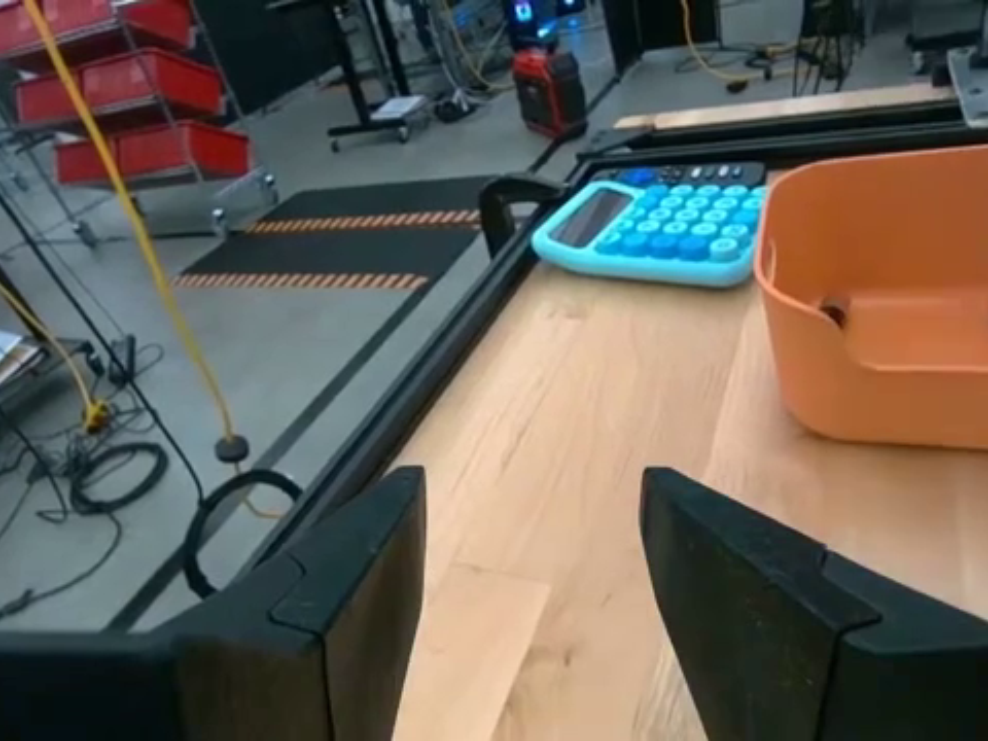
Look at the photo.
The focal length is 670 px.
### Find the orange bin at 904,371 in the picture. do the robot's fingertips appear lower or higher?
lower

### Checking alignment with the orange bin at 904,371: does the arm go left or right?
right

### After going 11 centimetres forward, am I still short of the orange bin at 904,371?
yep

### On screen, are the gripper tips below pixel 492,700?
nope

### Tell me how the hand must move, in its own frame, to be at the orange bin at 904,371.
right 14.9 centimetres, down 2.9 centimetres, forward 14.3 centimetres

